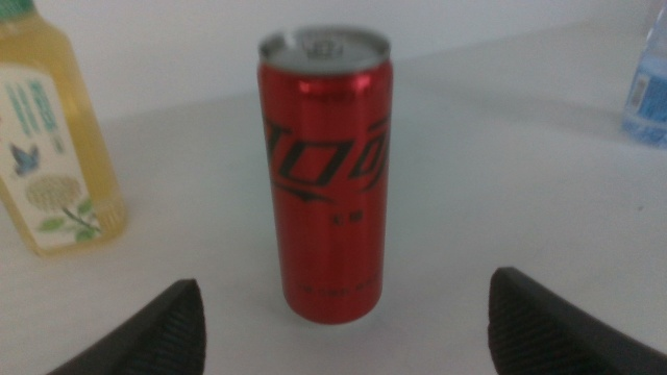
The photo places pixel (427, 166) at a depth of 39.2 centimetres.
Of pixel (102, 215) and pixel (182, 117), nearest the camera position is pixel (102, 215).
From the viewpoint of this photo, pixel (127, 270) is 29.8 centimetres away.
